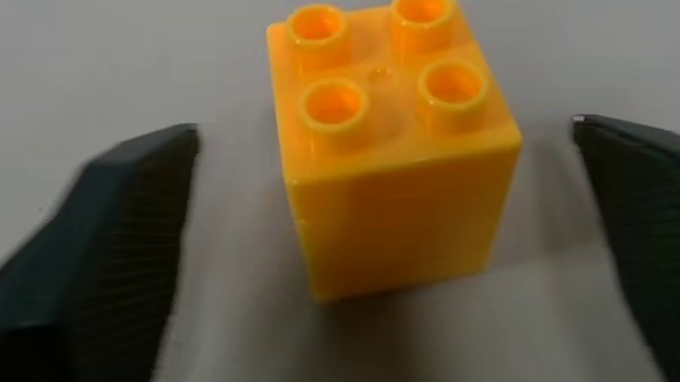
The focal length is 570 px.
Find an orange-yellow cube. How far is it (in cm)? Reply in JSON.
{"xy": [400, 135], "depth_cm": 7.9}
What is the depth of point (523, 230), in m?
0.107
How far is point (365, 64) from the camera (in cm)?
9.0
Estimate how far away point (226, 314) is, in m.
0.097
